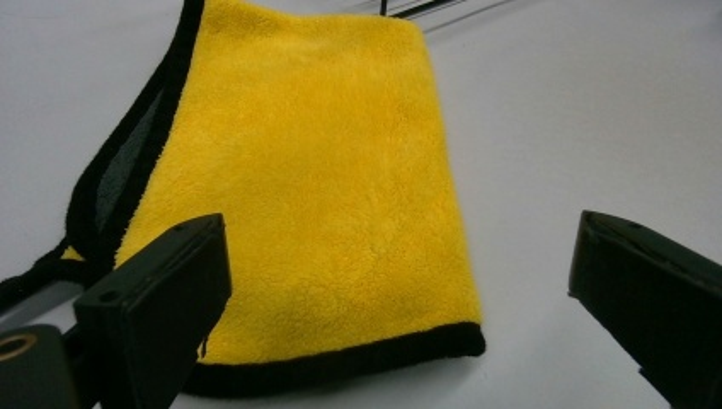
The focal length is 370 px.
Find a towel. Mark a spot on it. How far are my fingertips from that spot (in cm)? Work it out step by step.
Where the fingertips would meet: at (392, 229), depth: about 11.4 cm
Towel: at (280, 132), depth: about 19.4 cm
Forward = object depth - fingertip depth = 19.4 - 11.4 = 8.0 cm
Right of the fingertips: about -5.2 cm
Down from the fingertips: about -4.6 cm
Distance = sqrt(forward^2 + right^2 + down^2) = sqrt(8.0^2 + (-5.2)^2 + (-4.6)^2) = 10.6 cm
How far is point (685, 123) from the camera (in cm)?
23.4
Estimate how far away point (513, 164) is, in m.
0.20
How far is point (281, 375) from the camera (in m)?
0.13
